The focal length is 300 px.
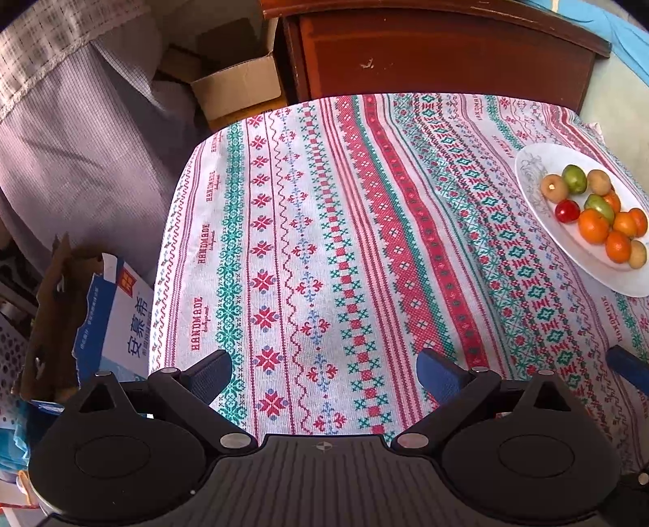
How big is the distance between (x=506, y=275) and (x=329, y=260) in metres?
0.132

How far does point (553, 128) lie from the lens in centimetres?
29.3

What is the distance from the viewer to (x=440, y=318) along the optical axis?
0.184 meters

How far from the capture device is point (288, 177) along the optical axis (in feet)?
0.879

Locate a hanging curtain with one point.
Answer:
(81, 121)

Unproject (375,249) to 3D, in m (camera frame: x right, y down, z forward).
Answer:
(0.036, -0.021, 0.216)

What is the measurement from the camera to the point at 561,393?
6.7cm

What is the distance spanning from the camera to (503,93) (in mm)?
288

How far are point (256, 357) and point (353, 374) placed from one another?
0.197 feet

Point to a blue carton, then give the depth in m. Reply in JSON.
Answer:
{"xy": [121, 316], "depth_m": 0.345}

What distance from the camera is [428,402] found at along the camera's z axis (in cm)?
15.6

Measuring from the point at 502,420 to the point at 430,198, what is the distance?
208mm

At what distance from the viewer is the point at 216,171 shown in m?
0.277

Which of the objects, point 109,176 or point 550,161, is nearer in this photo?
point 550,161

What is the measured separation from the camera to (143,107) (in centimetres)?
29.2

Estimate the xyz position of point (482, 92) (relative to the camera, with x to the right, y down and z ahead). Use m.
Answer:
(0.197, -0.235, 0.289)

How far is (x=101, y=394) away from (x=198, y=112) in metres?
0.440

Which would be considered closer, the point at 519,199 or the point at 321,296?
the point at 321,296

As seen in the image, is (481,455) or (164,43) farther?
(164,43)
